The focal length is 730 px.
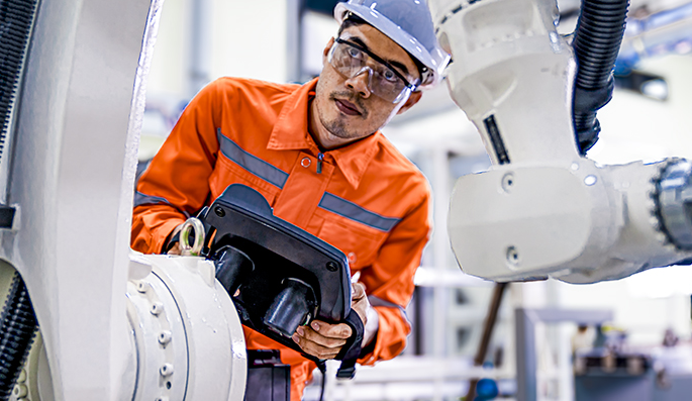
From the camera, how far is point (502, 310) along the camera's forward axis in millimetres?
5917

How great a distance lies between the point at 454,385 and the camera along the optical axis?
442 cm

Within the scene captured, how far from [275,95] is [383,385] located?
7.85 ft

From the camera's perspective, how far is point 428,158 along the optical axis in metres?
4.84

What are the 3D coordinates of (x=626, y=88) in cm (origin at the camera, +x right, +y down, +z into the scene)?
(307, -123, 783)

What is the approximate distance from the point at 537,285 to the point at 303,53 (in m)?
2.39

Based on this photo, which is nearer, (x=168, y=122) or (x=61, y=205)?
(x=61, y=205)

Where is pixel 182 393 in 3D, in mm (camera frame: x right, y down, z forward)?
(-173, 205, 798)

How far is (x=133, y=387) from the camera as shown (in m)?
0.79

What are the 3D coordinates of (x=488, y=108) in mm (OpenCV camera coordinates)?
(152, -98, 773)

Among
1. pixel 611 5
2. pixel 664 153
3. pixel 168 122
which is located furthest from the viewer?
pixel 664 153

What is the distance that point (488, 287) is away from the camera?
19.4 ft

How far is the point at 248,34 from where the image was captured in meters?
5.29

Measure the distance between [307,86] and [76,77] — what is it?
3.31 feet

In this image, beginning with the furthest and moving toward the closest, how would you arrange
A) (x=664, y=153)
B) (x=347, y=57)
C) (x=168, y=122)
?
1. (x=664, y=153)
2. (x=168, y=122)
3. (x=347, y=57)

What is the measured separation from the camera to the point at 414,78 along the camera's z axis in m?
1.62

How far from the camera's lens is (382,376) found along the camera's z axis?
3561 mm

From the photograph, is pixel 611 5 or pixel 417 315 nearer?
pixel 611 5

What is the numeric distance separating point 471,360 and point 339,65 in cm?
340

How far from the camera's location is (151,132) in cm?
411

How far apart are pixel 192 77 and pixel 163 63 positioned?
9.8 inches

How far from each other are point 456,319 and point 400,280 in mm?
3899

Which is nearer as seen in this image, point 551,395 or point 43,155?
point 43,155
